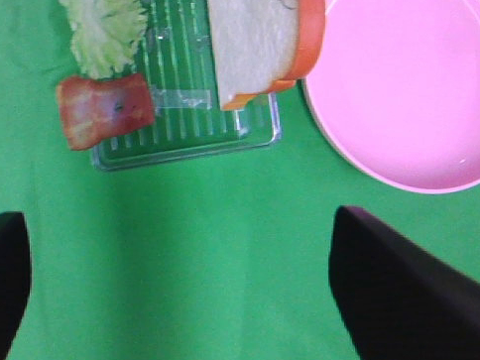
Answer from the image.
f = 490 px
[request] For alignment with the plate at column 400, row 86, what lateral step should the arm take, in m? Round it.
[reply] For the plate at column 400, row 86: 0.19 m right.
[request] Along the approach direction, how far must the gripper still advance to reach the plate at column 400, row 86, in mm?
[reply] 293 mm more.
